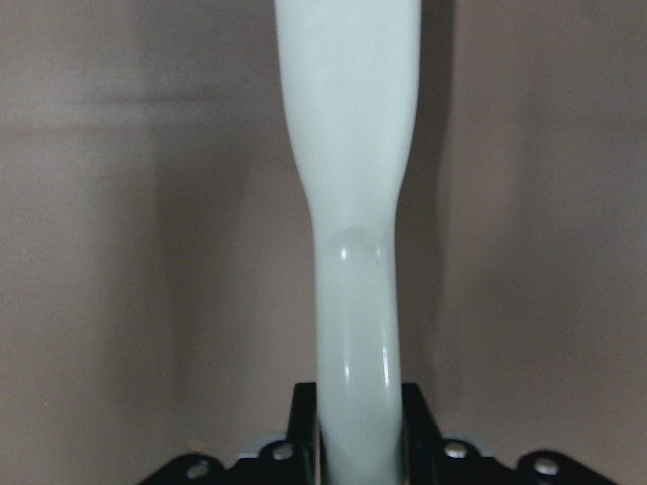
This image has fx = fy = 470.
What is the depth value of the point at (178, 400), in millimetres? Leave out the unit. 213
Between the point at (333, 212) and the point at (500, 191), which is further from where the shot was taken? point at (500, 191)
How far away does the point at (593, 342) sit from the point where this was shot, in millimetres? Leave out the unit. 203
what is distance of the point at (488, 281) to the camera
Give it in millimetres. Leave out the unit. 197
